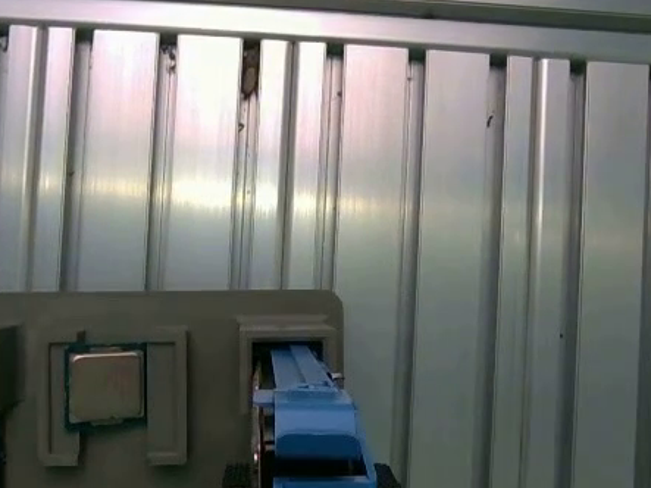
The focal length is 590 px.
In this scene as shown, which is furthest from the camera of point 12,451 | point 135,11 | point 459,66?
point 459,66

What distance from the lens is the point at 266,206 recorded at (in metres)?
0.277

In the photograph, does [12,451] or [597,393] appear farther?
[597,393]

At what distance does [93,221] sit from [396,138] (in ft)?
0.491

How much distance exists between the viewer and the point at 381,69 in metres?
0.288

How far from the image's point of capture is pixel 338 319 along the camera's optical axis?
0.897 feet

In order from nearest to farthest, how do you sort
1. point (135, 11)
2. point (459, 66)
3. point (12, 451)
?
point (12, 451) → point (135, 11) → point (459, 66)

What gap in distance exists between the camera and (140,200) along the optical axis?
270mm

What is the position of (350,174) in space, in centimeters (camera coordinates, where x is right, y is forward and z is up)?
(1.1, 28.4, 3.3)

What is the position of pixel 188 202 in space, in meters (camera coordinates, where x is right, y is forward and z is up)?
(-0.065, 0.272, 0.020)

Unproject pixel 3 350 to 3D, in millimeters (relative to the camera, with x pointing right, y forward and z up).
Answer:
(-139, 238, -46)

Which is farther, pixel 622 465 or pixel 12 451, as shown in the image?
pixel 622 465

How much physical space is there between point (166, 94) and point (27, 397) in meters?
0.154

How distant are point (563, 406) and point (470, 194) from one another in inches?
4.43

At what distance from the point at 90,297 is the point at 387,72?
0.577ft

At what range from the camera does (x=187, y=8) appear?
0.277 meters

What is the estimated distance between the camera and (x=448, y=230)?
0.947ft

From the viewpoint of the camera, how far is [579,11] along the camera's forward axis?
29.8cm

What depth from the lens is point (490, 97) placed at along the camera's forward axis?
30.0 cm

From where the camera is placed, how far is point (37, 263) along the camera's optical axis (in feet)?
0.857

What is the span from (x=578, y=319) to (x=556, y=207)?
2.18 inches

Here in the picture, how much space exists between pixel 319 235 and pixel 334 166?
0.034 metres

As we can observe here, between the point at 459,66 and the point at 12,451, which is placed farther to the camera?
the point at 459,66
